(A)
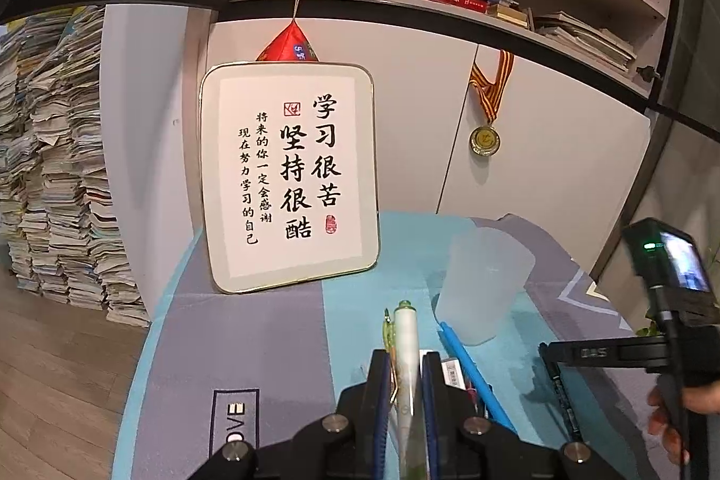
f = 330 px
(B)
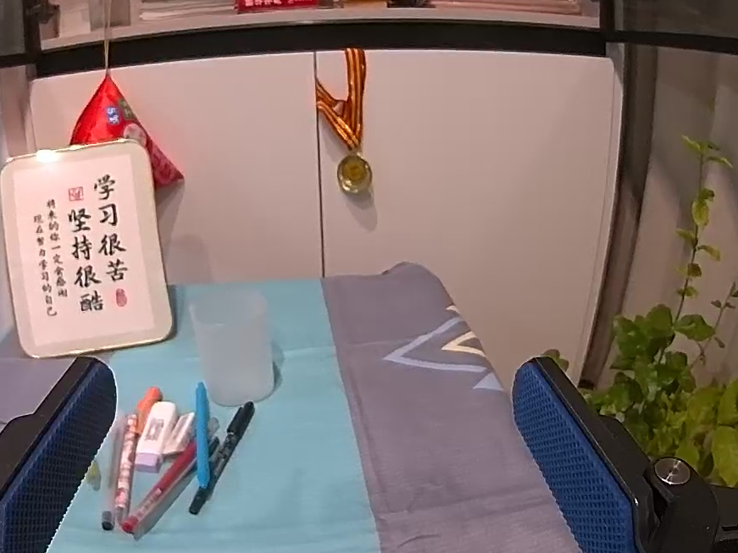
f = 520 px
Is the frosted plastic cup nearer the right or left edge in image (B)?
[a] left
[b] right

[a] left

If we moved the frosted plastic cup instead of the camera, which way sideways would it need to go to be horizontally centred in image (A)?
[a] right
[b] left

[b] left

